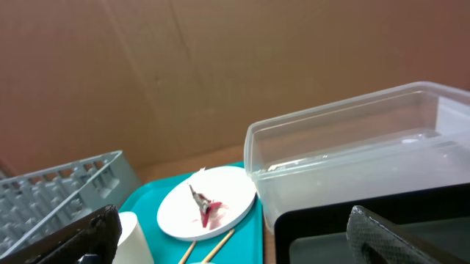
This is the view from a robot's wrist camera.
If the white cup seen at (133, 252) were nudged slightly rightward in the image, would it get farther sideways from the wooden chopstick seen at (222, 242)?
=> no
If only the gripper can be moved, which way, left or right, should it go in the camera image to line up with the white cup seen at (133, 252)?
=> left
